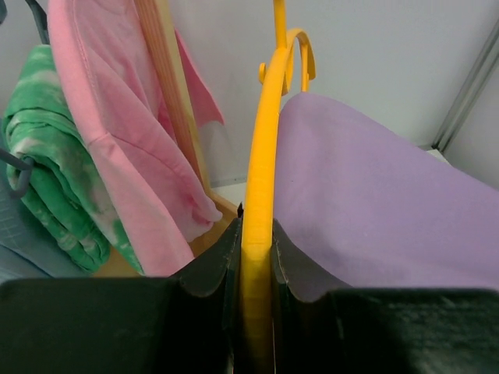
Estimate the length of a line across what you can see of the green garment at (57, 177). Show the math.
Real span ~ 23.6 cm
Endpoints: (18, 82), (96, 270)
Apparent span = sqrt((96 - 18)**2 + (270 - 82)**2) = 204 px
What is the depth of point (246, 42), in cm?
54.0
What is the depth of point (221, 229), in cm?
64.2
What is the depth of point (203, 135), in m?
0.672
